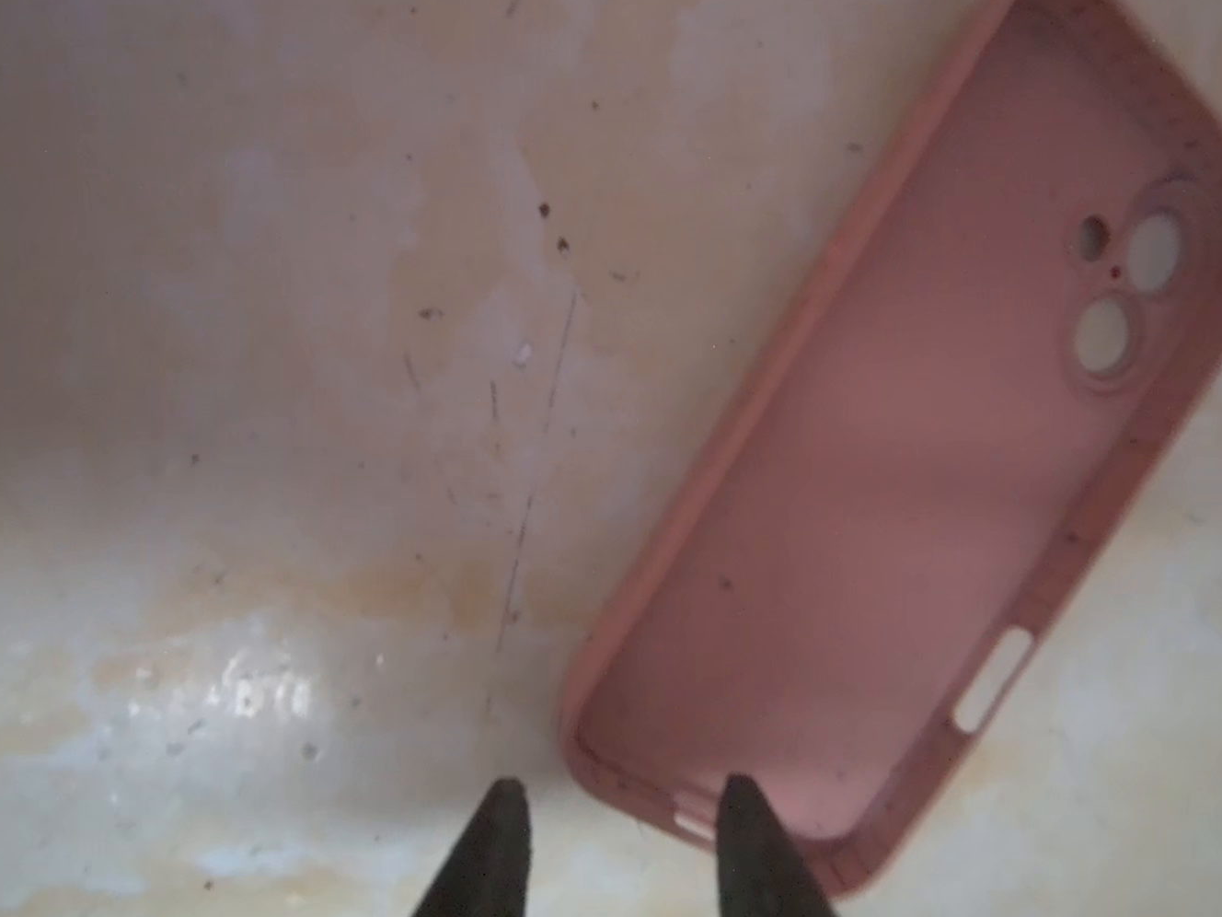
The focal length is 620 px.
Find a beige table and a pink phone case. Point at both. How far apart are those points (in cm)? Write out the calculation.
Beige table: pixel (107, 396), depth ≈ 8.6 cm
Pink phone case: pixel (918, 451), depth ≈ 11.6 cm
Difference in the image plane ≈ 12.7 cm
Depth difference = 11.6 − 8.6 = 3.0 cm
Straight-line distance = √(difference in the image plane² + depth difference²) = √(12.7² + 3.0²) = 13.0 cm
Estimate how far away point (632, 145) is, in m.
0.10
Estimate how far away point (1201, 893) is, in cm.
15.7
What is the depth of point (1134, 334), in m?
0.12
